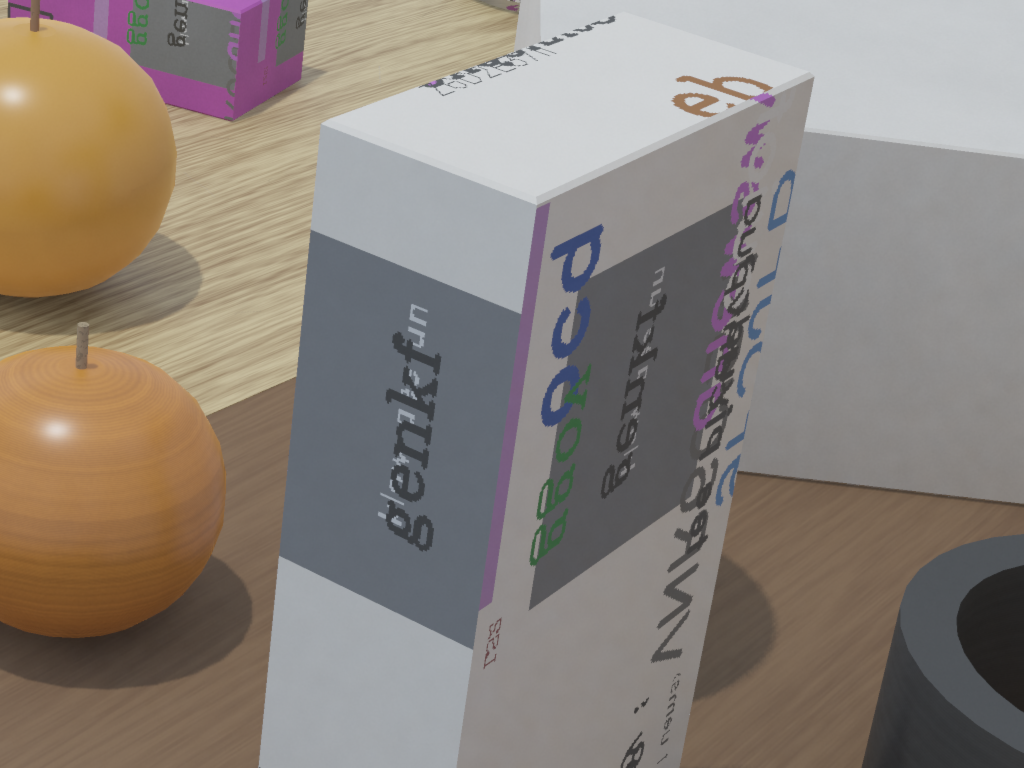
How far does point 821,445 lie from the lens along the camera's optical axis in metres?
0.624

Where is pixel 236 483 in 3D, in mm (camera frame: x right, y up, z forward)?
(-70, -25, 590)

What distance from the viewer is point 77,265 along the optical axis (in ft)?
2.107

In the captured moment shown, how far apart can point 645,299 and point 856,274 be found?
0.772 feet

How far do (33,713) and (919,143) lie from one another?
25.8 cm

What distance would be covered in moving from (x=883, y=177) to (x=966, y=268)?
0.034m

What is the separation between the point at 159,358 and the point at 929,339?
0.686 feet

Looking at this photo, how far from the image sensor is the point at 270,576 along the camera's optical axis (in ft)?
1.815

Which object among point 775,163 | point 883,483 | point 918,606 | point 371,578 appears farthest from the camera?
point 883,483

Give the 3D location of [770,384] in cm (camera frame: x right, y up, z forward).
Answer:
(6.8, 0.0, 61.6)

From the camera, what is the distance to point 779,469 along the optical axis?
628 millimetres

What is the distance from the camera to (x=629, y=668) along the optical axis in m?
0.427

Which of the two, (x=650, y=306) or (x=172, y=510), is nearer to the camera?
(x=650, y=306)

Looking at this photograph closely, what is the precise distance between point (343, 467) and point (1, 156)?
281mm

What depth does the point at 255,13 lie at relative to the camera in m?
0.803

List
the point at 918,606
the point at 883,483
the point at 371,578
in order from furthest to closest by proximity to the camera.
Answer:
the point at 883,483 → the point at 918,606 → the point at 371,578

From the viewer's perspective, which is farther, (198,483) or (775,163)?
(198,483)

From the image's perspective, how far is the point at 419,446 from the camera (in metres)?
0.362

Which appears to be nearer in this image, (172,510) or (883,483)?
(172,510)

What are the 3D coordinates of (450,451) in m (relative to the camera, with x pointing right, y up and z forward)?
(-0.009, -0.010, 0.359)

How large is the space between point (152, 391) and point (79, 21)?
347mm

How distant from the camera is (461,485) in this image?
35.9cm

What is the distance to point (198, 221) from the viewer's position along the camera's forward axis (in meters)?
0.732
